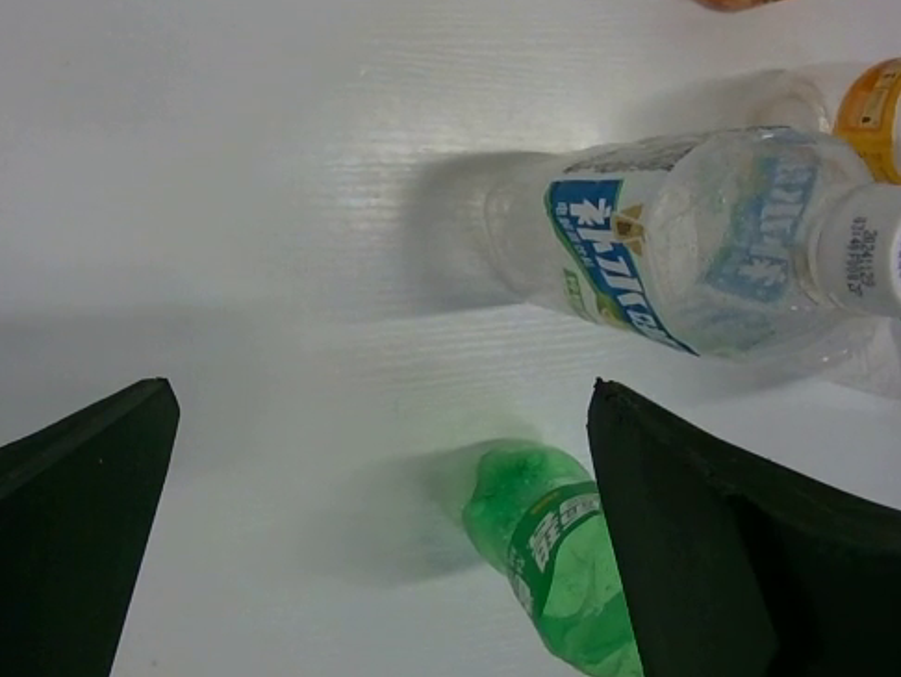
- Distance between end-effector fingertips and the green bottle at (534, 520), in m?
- Close to 0.159 metres.
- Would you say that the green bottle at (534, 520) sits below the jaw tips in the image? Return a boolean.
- True.
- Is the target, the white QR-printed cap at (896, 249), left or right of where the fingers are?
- Right, as far as I can tell.
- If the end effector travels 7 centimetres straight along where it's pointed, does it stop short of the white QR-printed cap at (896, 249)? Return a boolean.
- false
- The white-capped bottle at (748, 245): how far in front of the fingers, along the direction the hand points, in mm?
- About 51 millimetres along the axis.
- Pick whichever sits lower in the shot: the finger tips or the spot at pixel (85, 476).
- The spot at pixel (85, 476) is lower in the shot.
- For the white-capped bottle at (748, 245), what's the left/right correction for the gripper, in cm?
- My estimate is 9.6 centimetres to the right.
